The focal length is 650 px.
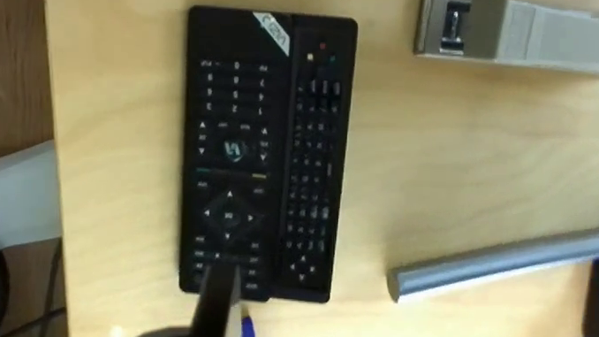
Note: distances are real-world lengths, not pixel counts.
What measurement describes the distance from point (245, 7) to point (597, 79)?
235 millimetres

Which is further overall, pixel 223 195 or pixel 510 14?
pixel 223 195

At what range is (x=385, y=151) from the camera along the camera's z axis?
1.304 ft

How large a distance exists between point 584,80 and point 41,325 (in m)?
1.007

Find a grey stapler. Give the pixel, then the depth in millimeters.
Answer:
[555,36], 345 millimeters

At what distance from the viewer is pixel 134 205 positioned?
1.195ft

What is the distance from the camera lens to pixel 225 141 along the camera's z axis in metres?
0.348

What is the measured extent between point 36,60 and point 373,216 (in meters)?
0.790

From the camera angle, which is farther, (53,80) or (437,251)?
(437,251)

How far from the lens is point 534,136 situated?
0.425 meters

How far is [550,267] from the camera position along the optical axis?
0.441 metres

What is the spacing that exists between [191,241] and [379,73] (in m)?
0.146

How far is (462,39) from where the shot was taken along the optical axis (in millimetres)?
380

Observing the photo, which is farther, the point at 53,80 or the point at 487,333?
the point at 487,333

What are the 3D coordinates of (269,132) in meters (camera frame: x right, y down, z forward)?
(-0.016, -0.019, 0.347)

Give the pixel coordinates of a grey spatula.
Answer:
[507, 262]

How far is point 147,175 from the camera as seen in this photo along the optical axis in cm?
36.2

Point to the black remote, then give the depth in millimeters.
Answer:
[233,148], 348 millimeters

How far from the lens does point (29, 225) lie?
1072 mm

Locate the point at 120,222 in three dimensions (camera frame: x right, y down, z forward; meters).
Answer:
(-0.101, 0.031, 0.364)
